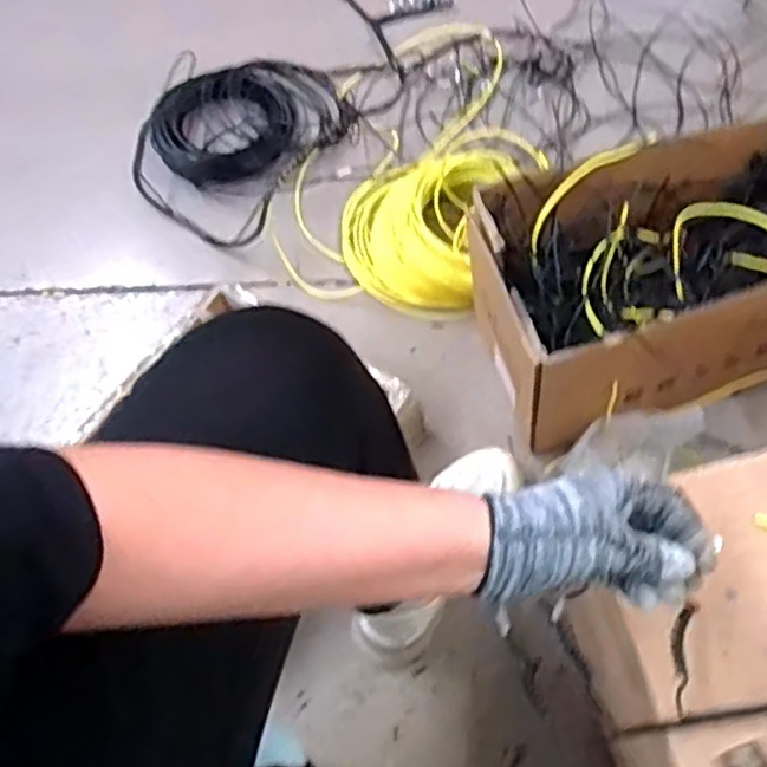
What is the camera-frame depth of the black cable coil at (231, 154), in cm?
109.9
